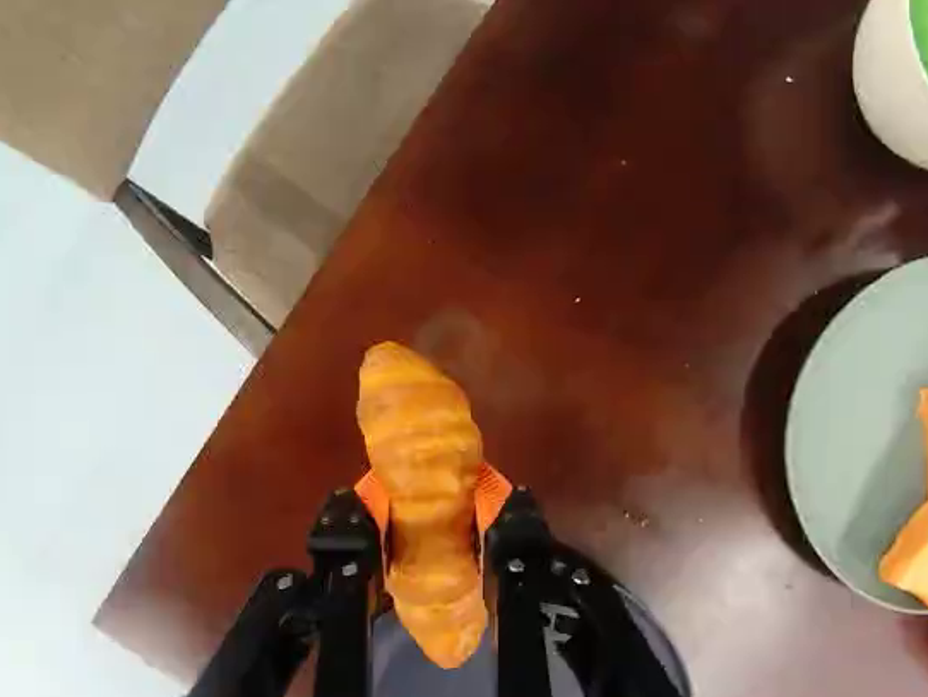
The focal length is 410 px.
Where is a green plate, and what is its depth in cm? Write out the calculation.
Pixel: (855, 454)
Edges: (849, 585), (893, 271)
Size in pixels = √((893 − 849)² + (585 − 271)²) = 317 px
True size ≈ 21.8 cm
Distance from the camera = focal length × true size / size in pixels = 410 × 21.8 / 317 = 28.2 cm
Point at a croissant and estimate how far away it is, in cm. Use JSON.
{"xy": [422, 435], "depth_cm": 15.2}
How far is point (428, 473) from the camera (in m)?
0.150
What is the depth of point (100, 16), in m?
0.325
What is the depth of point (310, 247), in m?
0.530
